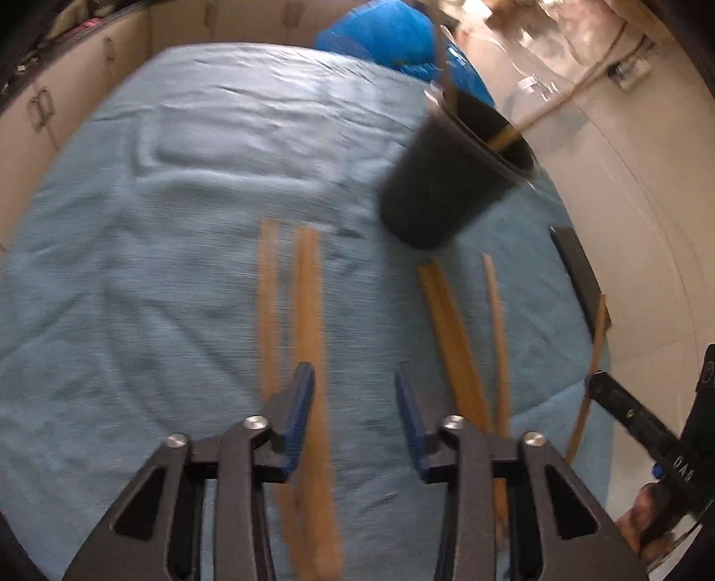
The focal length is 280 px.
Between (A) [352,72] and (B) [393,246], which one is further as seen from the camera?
(A) [352,72]

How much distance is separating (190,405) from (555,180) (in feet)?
2.40

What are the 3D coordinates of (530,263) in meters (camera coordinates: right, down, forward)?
(0.186, -0.038, 0.248)

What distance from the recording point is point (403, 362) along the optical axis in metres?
0.17

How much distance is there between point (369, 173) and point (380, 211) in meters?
0.05

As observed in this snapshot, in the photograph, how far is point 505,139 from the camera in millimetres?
141

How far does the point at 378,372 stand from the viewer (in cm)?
15.8

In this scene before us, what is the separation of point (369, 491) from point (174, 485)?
0.383ft

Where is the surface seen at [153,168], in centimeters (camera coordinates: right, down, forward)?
(-15.9, -10.3, 15.5)

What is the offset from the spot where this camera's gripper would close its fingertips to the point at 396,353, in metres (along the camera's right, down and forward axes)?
(0.025, -0.001, 0.035)

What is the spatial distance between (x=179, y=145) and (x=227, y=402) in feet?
0.67

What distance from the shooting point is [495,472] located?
0.06 meters

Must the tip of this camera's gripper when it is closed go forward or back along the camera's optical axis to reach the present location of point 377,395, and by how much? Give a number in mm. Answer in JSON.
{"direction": "forward", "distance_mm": 22}

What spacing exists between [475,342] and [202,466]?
185 millimetres

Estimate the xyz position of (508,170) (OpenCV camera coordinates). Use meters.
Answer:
(0.080, -0.067, 0.116)

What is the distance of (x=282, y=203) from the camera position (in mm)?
178

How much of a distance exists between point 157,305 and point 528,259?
0.33 metres

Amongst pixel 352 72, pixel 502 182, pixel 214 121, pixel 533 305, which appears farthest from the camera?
pixel 352 72

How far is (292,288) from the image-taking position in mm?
159

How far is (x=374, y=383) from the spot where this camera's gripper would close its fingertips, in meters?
0.03

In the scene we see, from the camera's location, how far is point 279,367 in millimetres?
141

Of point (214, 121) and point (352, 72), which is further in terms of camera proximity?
point (352, 72)

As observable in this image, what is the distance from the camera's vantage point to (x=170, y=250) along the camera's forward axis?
14.2 centimetres

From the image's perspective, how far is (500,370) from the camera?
0.612 ft

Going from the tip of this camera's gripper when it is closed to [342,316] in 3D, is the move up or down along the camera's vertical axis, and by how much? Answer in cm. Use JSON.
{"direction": "up", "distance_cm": 2.5}

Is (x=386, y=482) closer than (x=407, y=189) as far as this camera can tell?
Yes

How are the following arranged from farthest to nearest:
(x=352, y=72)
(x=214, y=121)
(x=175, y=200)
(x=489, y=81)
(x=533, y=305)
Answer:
(x=489, y=81)
(x=352, y=72)
(x=533, y=305)
(x=214, y=121)
(x=175, y=200)
